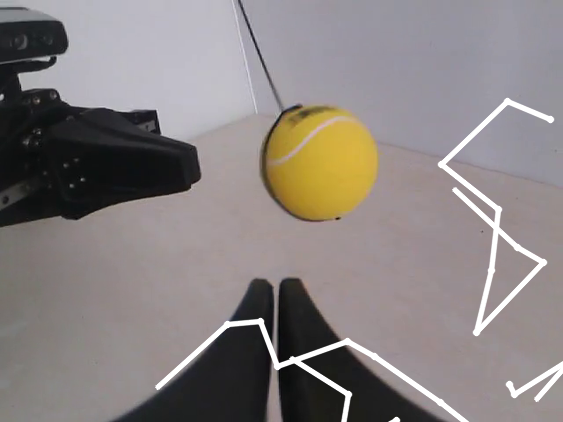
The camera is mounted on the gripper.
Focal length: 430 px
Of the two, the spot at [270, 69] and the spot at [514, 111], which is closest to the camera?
The spot at [514, 111]
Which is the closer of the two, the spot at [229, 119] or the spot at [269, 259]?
The spot at [269, 259]
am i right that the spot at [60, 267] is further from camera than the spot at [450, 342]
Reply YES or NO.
YES
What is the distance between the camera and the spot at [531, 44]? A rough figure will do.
Approx. 509 mm
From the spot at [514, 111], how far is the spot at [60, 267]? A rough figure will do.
Approx. 627 mm
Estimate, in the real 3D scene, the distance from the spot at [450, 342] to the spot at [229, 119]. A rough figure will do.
Approx. 738 mm
